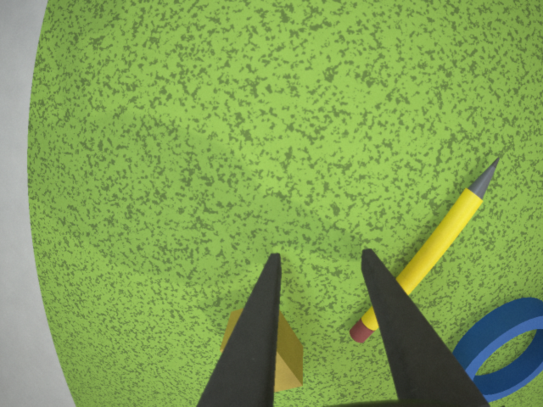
**depth from camera for the point at (170,225)
I need it in meters. Tell me briefly.**
0.178m.

**depth from camera for the marker at (433,247)
I need it in meters. Tell me briefly.**
0.156m.

**depth from camera for the point at (35,103)
I need it in meters. Tell me briefly.**
0.159m.

**depth from camera for the point at (191,201)
I need it in meters. Tell me briefly.**
0.172m.

**depth from camera for the point at (369,17)
I need it in meters. Tell me briefly.**
0.129m.

**depth from camera for the point at (269,14)
I need it in meters. Tell me briefly.**
0.134m.

**Say the depth of the point at (40,332). I need it in meters. Tell me briefly.**
I'd say 1.163m.

